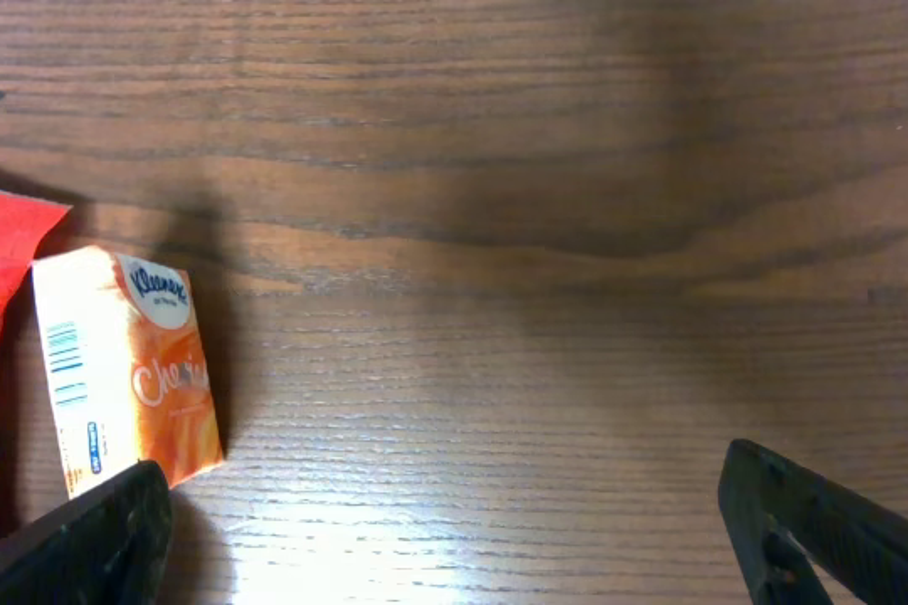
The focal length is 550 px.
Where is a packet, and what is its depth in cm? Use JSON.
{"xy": [121, 343], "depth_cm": 15.4}
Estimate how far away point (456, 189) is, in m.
0.201
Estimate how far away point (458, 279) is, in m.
0.199
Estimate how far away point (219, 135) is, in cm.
21.0
